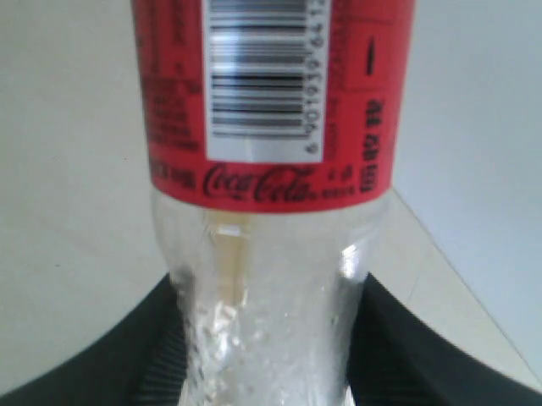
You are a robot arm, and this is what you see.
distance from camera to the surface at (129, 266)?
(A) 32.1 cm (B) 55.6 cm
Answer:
A
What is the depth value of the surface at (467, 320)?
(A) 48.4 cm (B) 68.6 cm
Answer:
B
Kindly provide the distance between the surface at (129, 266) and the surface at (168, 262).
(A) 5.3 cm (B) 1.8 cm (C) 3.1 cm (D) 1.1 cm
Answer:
C
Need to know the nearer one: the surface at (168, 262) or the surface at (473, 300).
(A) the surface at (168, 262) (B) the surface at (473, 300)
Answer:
A
